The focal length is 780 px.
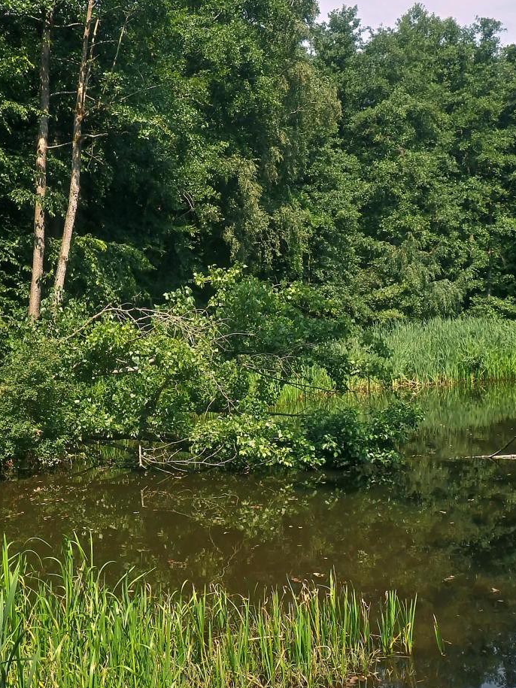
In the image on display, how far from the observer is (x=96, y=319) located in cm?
1258

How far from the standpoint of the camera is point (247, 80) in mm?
21179

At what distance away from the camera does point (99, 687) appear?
10.9 feet

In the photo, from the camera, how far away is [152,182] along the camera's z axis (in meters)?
18.1

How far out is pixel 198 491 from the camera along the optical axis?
10047 mm

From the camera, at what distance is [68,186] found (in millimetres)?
16311

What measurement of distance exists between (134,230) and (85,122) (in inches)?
136

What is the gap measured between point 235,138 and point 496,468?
13690 millimetres

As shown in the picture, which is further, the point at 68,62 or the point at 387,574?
the point at 68,62

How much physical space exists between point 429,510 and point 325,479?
1.81m

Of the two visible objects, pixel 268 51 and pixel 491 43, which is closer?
pixel 268 51

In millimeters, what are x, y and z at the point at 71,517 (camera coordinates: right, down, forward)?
(-2118, 1969, 8783)

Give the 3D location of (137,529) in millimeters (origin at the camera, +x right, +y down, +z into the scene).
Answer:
(-1312, 2018, 8427)

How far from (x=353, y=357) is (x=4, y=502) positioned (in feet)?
16.2

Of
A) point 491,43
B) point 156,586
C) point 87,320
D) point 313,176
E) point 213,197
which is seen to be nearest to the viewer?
point 156,586

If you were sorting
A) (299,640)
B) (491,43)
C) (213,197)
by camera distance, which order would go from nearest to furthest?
(299,640) → (213,197) → (491,43)

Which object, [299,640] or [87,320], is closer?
[299,640]

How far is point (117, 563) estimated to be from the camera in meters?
7.27

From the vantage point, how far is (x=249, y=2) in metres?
21.6

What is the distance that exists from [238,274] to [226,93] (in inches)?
458

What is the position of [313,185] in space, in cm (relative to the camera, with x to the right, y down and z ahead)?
(196, -564, 2801)

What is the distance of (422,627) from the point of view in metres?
5.74

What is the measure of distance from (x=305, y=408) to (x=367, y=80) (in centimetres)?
1996
